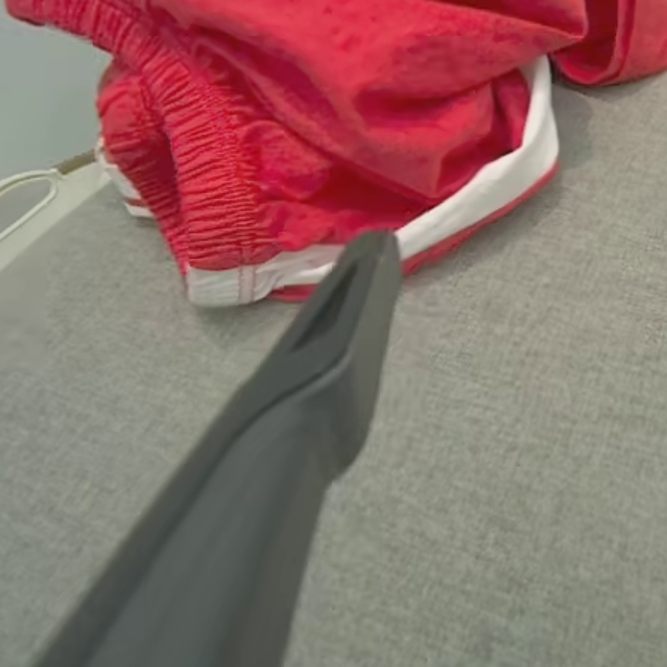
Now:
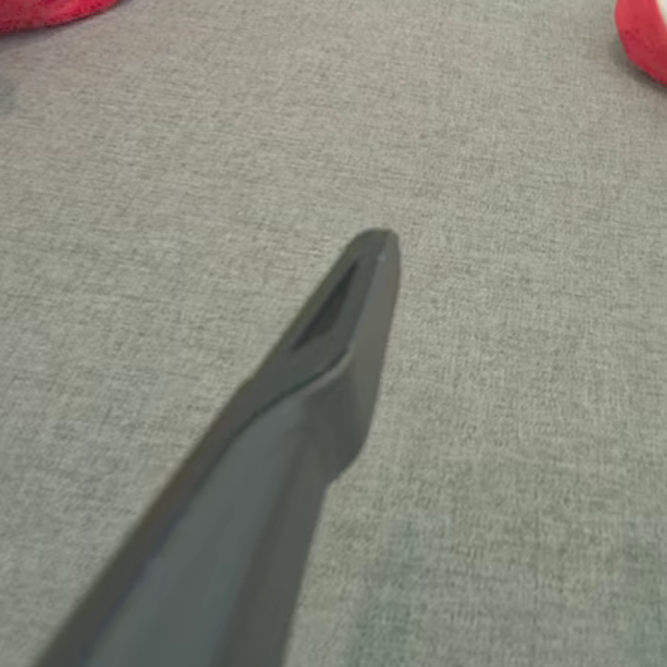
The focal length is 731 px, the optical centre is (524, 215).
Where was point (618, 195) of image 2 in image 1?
out of view
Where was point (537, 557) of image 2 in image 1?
out of view
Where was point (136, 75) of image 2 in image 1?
out of view
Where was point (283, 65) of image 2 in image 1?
out of view
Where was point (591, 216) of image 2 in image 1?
out of view
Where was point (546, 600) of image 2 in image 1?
out of view
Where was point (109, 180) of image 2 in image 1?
out of view
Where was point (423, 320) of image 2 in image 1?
out of view
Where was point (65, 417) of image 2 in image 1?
out of view
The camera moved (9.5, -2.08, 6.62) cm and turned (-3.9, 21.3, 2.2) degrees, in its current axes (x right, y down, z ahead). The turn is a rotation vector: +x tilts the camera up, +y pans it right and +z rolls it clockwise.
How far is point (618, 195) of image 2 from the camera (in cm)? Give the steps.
Match in image 1: out of view, so can't triangulate
Estimated depth ≈ 22.4 cm
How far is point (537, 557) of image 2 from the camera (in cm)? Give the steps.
Match in image 1: out of view, so can't triangulate
Estimated depth ≈ 14.8 cm
